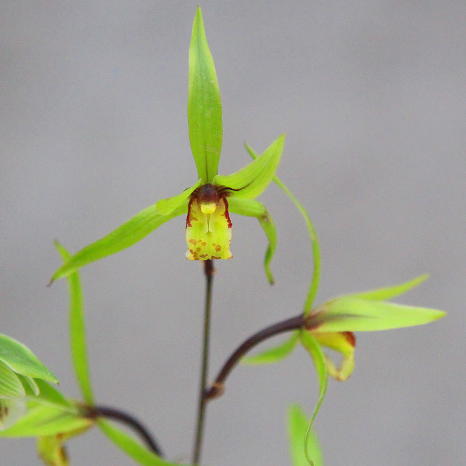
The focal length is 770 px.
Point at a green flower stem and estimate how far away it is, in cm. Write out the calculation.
Position in the image: (248, 346)
Endpoints: (204, 395), (302, 314)
Apparent size = √((302 − 204)² + (395 − 314)²) = 127 px
Physical size ≈ 2.7 cm
Depth = focal length × physical size / apparent size = 770 × 2.7 / 127 = 16.4 cm
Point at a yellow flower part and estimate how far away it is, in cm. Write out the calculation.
Position in the image: (208, 230)
Endpoints: (206, 260), (208, 202)
Apparent size = √((208 − 206)² + (260 − 202)²) = 58 px
Physical size ≈ 1.1 cm
Depth = focal length × physical size / apparent size = 770 × 1.1 / 58 = 14.6 cm
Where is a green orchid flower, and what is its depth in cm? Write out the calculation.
Position in the image: (208, 184)
Endpoints: (187, 256), (201, 14)
Apparent size = √((201 − 187)² + (256 − 14)²) = 242 px
Physical size ≈ 4.5 cm
Depth = focal length × physical size / apparent size = 770 × 4.5 / 242 = 14.3 cm
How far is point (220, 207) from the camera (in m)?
0.14
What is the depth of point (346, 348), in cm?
16.7
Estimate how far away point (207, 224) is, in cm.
14.3
